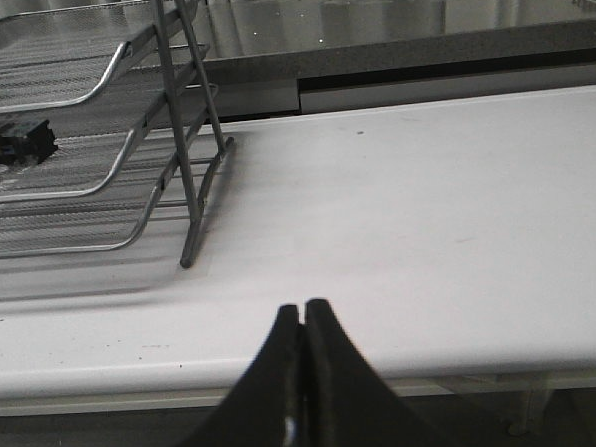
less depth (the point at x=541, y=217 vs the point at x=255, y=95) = the point at x=541, y=217
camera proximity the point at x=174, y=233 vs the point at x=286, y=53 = the point at x=174, y=233
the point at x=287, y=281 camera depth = 41 centimetres
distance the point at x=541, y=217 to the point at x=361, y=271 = 18 centimetres
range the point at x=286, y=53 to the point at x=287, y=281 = 39 centimetres
